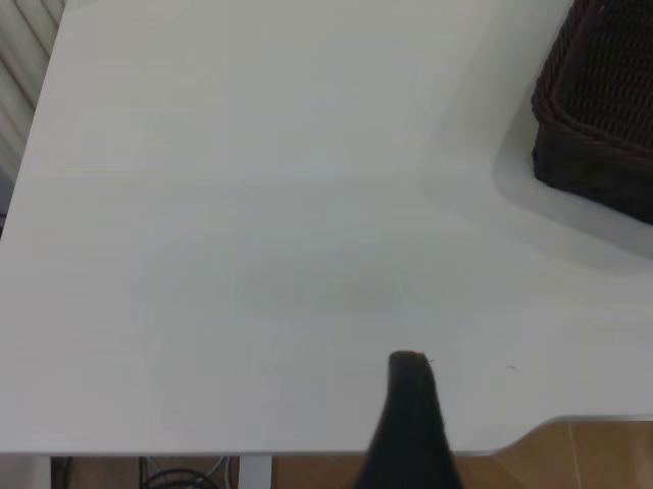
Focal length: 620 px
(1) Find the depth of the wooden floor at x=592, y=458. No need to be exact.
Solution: 123 centimetres.
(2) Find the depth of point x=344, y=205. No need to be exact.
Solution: 55 centimetres.
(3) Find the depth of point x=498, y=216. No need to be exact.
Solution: 54 centimetres.
